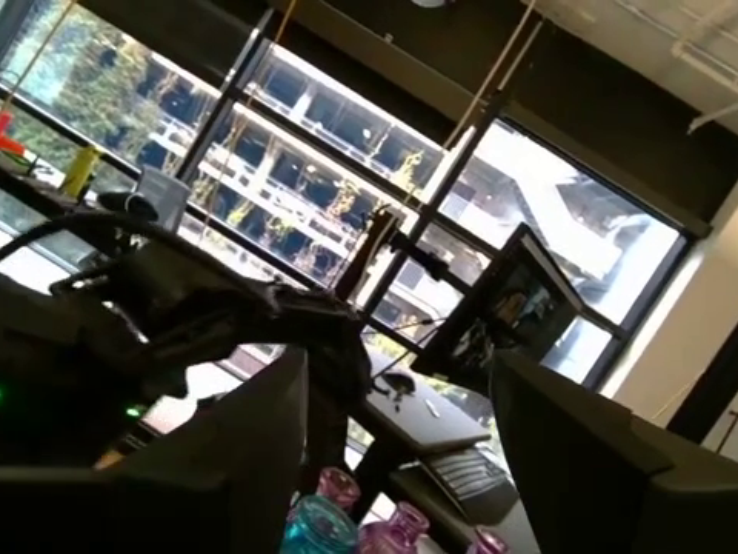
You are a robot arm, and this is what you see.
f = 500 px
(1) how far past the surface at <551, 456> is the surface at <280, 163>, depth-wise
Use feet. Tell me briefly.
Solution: Approximately 10.5 feet.
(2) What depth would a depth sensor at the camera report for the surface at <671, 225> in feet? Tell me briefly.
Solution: Depth: 10.5 feet.
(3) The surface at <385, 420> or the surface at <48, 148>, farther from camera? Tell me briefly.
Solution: I think the surface at <48, 148>.
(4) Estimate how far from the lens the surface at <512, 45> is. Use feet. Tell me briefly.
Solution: The camera is 10.2 feet from the surface at <512, 45>.
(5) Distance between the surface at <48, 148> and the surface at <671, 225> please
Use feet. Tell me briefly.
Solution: They're about 13.4 feet apart.
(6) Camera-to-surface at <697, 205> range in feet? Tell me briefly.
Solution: Maybe 10.3 feet.
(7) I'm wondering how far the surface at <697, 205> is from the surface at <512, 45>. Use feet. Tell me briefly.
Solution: Roughly 5.0 feet in a straight line.
